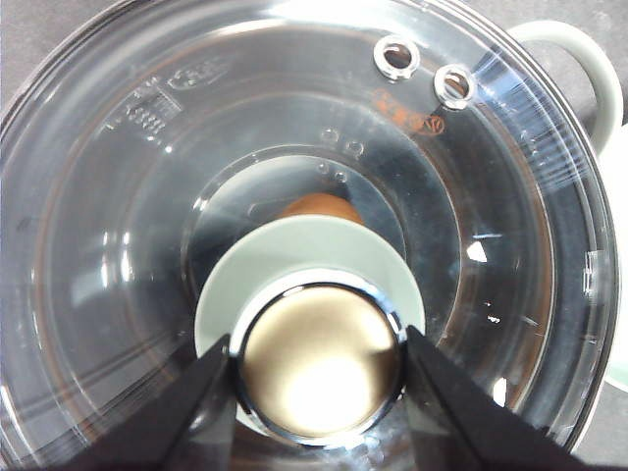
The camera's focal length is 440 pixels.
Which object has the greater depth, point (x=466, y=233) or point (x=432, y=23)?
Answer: point (x=466, y=233)
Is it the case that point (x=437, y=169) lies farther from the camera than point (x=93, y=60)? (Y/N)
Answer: Y
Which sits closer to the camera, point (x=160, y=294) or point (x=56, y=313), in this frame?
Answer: point (x=56, y=313)
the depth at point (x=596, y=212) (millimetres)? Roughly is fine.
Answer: approx. 180 mm
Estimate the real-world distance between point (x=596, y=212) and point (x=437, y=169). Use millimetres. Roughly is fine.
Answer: approx. 87 mm
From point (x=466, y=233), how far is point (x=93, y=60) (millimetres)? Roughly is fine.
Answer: approx. 199 mm
